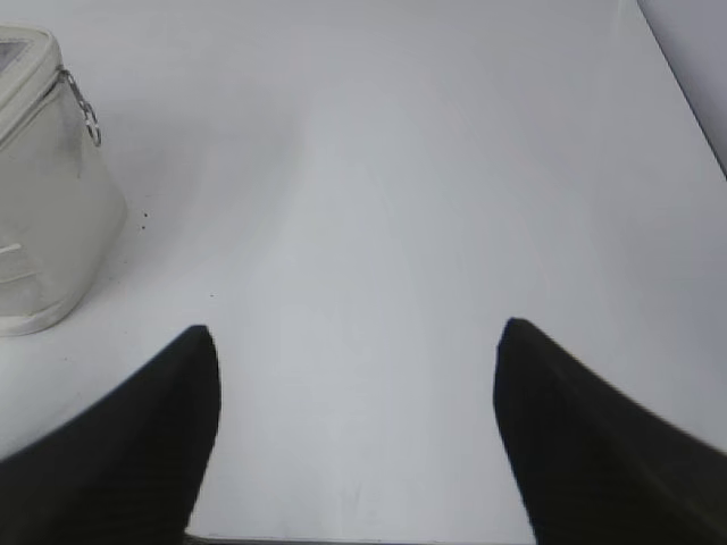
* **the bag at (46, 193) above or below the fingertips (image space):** above
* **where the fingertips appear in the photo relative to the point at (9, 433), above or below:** above
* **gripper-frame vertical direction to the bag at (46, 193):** down
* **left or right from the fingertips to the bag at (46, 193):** left
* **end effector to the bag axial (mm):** 223
